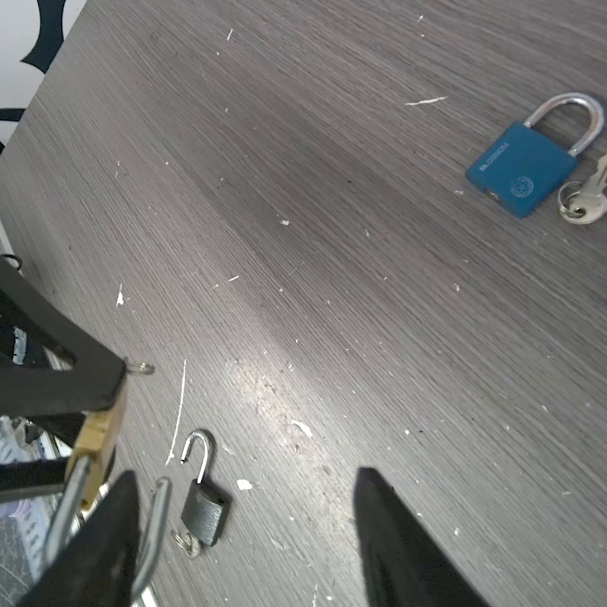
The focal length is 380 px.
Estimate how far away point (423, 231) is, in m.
0.236
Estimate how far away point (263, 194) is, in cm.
29.9
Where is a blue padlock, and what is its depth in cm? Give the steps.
Location: (524, 166)
Endpoints: (515, 122), (567, 175)
Size in pixels = sqrt((567 - 515)**2 + (175 - 122)**2) = 74 px
True size ~ 3.7 cm
Distance = focal length * true size / size in pixels = 380 * 3.7 / 74 = 19.0 cm
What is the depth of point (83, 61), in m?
0.457
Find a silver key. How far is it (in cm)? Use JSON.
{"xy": [581, 204], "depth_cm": 19.5}
